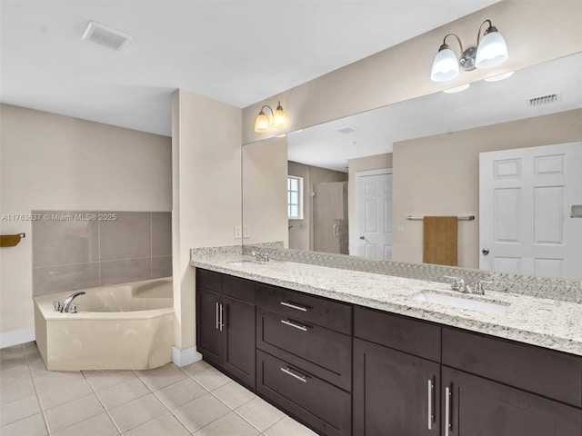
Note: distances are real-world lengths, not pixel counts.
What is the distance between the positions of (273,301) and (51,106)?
2.86m

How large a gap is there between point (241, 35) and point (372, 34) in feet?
2.52

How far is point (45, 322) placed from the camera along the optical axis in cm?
261

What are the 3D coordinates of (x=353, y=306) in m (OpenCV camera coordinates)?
(0.31, 0.45, 1.62)

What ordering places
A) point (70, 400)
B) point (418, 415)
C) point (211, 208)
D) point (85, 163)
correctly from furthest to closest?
1. point (85, 163)
2. point (211, 208)
3. point (70, 400)
4. point (418, 415)

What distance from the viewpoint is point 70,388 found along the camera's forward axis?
2.33m

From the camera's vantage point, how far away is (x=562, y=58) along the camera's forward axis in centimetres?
146

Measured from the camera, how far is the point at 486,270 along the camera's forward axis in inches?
68.3

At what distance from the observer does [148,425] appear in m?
1.92

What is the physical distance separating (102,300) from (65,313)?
0.74 m

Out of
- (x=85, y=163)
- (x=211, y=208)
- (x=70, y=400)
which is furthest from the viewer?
(x=85, y=163)

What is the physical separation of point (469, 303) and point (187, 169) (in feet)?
7.37

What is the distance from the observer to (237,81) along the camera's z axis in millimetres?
2510

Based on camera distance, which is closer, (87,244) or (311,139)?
(311,139)

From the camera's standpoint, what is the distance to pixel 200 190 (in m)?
2.79

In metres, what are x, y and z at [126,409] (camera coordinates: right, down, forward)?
(-1.06, 1.24, 2.08)

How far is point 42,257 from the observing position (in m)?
3.19

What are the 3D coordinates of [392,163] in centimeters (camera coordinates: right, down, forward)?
(67, -36, 210)

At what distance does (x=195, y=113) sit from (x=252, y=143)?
57cm

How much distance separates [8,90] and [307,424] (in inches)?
134

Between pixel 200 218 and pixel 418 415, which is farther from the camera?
pixel 200 218

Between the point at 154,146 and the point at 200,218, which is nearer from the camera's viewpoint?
the point at 200,218

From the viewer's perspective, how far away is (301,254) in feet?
8.95
